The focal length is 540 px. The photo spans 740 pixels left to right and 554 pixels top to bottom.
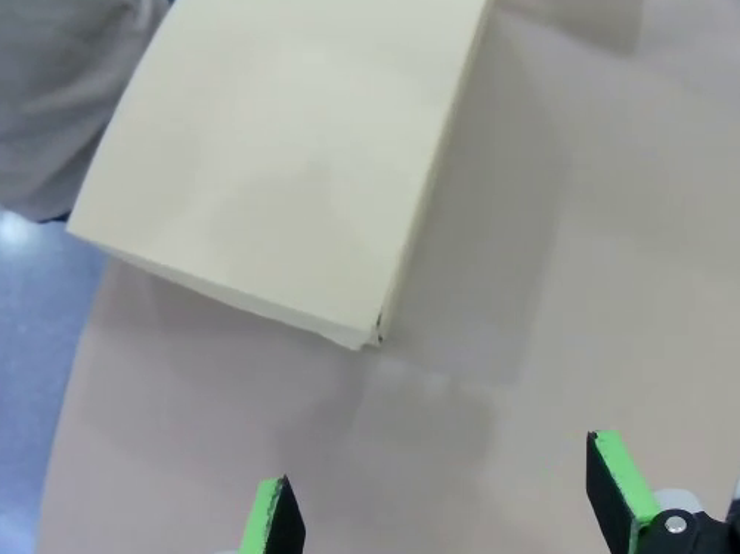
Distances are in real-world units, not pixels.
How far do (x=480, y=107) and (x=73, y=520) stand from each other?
0.524 m

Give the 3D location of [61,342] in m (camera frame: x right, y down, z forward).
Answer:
(-0.899, 0.180, 1.377)

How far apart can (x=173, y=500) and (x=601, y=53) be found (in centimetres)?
56.1

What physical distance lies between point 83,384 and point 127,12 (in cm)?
36.8

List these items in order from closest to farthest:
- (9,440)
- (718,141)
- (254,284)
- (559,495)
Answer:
(254,284) < (559,495) < (718,141) < (9,440)

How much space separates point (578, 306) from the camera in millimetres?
417

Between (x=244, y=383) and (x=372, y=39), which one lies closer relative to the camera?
(x=372, y=39)

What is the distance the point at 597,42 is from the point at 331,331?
14.97 inches

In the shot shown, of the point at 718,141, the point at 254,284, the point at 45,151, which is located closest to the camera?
the point at 254,284

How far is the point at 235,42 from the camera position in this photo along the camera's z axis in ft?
1.104

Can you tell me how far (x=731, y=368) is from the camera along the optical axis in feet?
1.317

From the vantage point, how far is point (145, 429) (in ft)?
1.361

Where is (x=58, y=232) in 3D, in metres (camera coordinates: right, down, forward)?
(-0.941, -0.140, 1.432)

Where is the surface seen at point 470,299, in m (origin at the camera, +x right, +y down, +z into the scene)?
(0.080, 0.017, 0.422)

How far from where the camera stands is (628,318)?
41.4cm

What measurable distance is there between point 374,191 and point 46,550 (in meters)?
0.448

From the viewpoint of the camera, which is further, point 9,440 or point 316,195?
point 9,440

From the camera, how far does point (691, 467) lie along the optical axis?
38.9 cm

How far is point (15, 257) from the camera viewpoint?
1.430 metres

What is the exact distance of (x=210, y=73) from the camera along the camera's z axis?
1.093 feet

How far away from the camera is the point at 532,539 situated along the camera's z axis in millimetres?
387

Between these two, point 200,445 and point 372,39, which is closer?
point 372,39

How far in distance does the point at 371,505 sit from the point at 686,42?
54.2 centimetres
